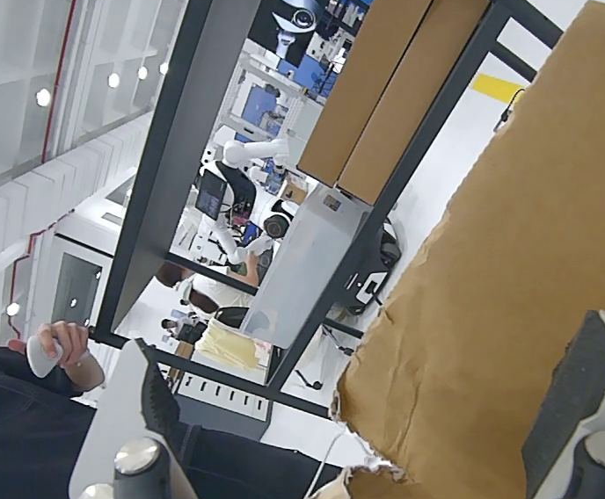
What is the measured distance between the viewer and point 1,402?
78.6cm

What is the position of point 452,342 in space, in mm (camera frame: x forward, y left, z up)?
(135, -49, -32)

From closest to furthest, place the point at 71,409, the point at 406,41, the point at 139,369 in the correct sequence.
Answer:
the point at 139,369 → the point at 406,41 → the point at 71,409

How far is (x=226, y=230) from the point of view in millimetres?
2147

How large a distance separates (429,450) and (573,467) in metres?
0.093

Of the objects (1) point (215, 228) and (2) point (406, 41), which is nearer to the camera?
(2) point (406, 41)

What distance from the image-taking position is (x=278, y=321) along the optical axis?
74.5cm

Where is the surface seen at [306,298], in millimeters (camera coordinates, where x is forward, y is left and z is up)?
(718, -4, -88)

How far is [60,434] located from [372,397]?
80.1 cm

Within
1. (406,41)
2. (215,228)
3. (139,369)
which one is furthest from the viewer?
(215,228)

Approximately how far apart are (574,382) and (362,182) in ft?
1.793

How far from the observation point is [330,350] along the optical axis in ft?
7.551

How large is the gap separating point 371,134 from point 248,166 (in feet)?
5.629

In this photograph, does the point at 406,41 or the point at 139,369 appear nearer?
the point at 139,369

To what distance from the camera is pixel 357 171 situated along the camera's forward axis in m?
0.611

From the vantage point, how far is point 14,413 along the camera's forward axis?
0.778m

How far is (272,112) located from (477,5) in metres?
3.601

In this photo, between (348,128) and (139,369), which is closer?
(139,369)

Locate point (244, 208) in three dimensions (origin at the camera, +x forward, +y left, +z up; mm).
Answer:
(2113, 272, 172)

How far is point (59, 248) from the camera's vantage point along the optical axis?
175.09 inches

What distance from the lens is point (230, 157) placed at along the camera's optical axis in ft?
6.855

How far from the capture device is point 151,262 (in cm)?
88.4

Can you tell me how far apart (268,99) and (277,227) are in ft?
7.518
